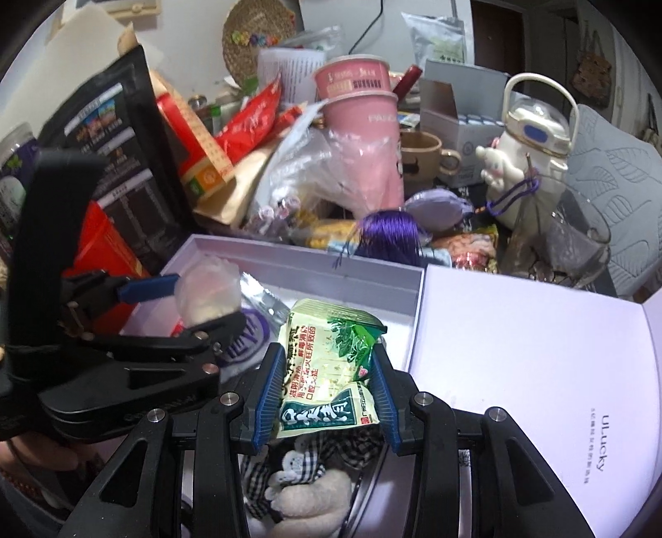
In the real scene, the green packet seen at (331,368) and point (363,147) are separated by 17.1 cm, point to point.
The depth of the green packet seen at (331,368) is 11.1 cm.
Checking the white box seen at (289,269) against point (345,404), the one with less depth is point (345,404).
